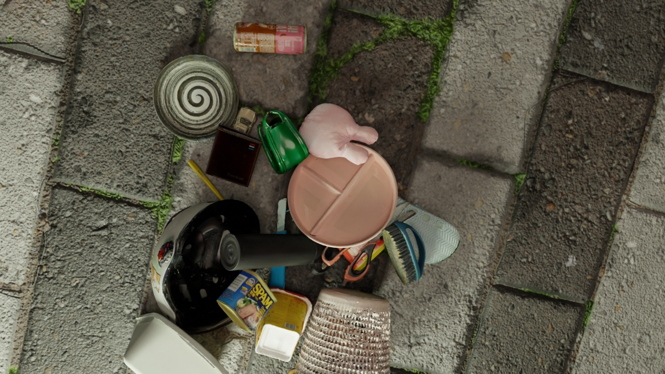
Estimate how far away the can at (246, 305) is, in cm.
93.5
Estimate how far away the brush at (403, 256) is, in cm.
96.3
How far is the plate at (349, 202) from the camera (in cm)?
99.7
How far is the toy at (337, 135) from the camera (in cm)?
99.5
